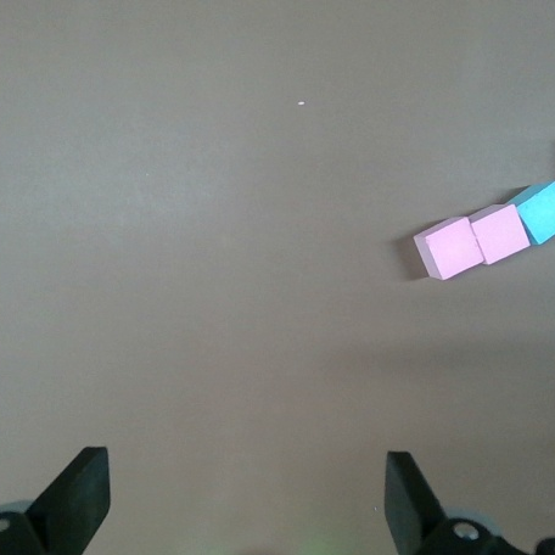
Input: Rotating the image by a full turn, which half holds the light blue foam cube located at <545, 209>, right or left?
Output: right
Input: Of the two sideways gaps around the lilac-pink block located at <499, 231>, is the gap to the left border the smaller one?
Output: no
